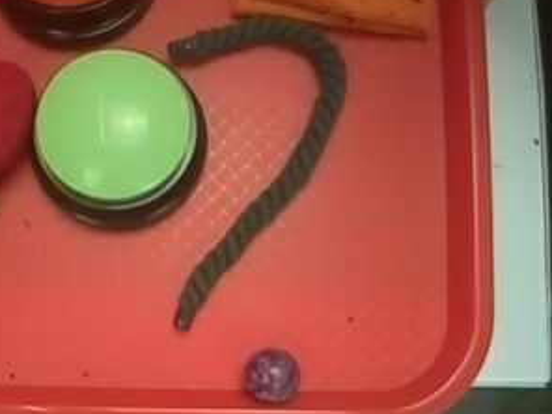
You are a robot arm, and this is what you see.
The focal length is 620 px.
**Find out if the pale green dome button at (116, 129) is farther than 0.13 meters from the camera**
Yes.

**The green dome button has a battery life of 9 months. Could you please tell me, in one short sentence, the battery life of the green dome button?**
The green dome button has a battery life of 9 months.

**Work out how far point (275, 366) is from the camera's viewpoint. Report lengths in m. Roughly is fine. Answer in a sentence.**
Relative to the camera, point (275, 366) sits at a depth of 0.29 meters.

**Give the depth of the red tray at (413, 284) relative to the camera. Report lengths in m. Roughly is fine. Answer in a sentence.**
From the viewpoint of this photo, the red tray at (413, 284) is 0.33 meters away.

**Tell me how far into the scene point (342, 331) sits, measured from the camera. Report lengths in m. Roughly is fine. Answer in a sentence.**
The depth of point (342, 331) is 0.32 meters.

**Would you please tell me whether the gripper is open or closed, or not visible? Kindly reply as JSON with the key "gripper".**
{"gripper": "not visible"}

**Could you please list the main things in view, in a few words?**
Red tray, green dome button, dark twisted rope, purple ball, orange item

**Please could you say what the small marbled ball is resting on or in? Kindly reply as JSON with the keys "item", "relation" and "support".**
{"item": "marbled ball", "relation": "in", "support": "red tray"}

